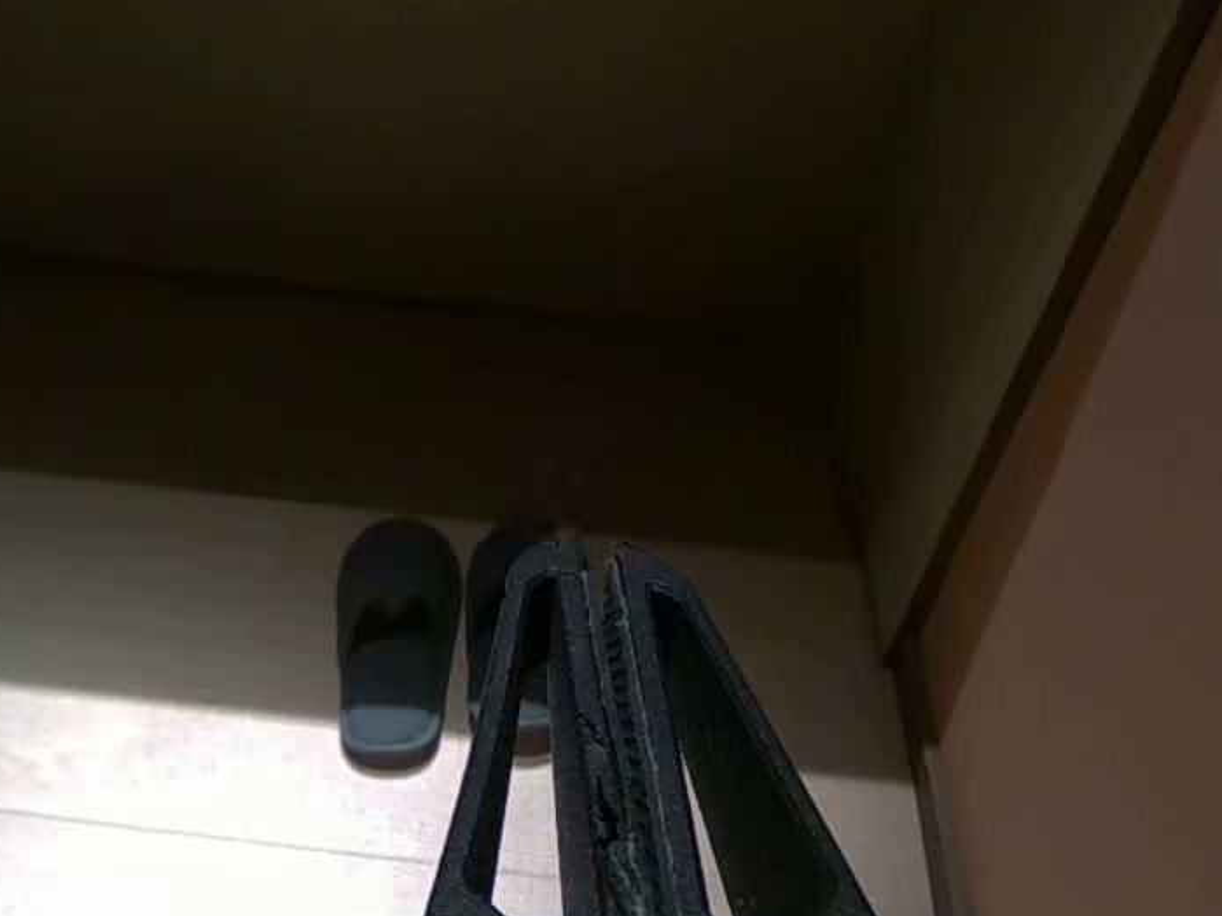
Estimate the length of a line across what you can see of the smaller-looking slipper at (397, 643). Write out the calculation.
True size ≈ 9.8 cm
Opposite edges: (338, 643), (453, 643)
Size in the image = 453 − 338 = 115 px
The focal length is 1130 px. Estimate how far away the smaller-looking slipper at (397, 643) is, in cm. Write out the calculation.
Depth = focal length × true size ÷ size in the image = 1130 × 9.8 ÷ 115 = 96.3 cm
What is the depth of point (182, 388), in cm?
121.6
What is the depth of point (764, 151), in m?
1.21
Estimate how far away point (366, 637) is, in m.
0.96
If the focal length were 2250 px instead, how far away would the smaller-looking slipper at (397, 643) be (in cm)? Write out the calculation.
Depth = focal length × true size ÷ size in the image = 2250 × 9.8 ÷ 115 = 191.7 cm
